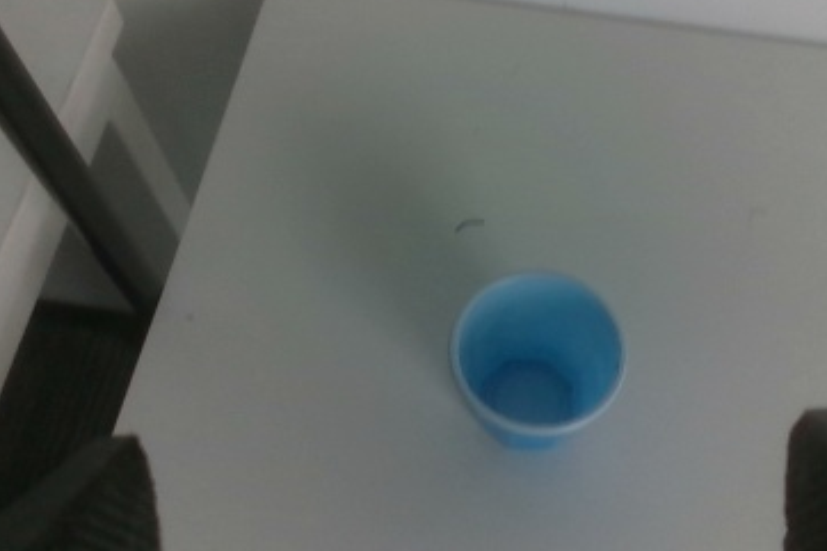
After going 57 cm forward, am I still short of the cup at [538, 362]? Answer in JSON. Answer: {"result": false}
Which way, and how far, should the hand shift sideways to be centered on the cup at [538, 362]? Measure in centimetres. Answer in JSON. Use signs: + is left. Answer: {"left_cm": -4.1}
